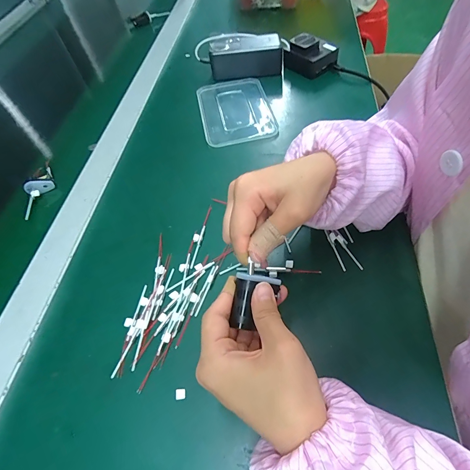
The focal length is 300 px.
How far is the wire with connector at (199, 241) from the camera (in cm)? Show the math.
Edge pixels: (211, 206), (190, 268)
True size ≈ 8.1 cm
Size in pixels = √((211 - 190)² + (268 - 206)²) = 65 px
Depth = focal length · true size / size in pixels = 300 · 8.1 / 65 = 37.4 cm
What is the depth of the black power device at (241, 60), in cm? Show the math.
Edge pixels: (209, 60), (282, 53)
True size ≈ 13.5 cm
Size in pixels = √((282 - 209)² + (60 - 53)²) = 73 px
Depth = focal length · true size / size in pixels = 300 · 13.5 / 73 = 55.5 cm
